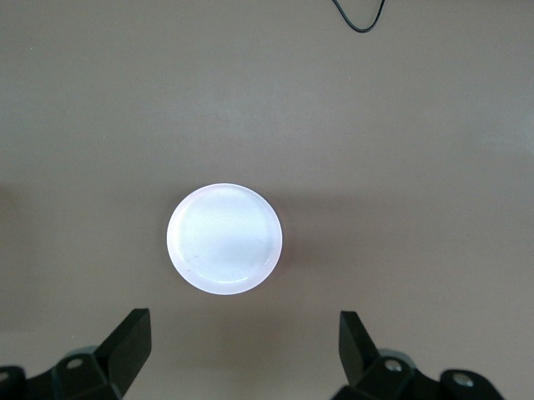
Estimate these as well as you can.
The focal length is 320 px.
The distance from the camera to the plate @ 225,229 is fifty-three centimetres.
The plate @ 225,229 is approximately eighteen centimetres in width.
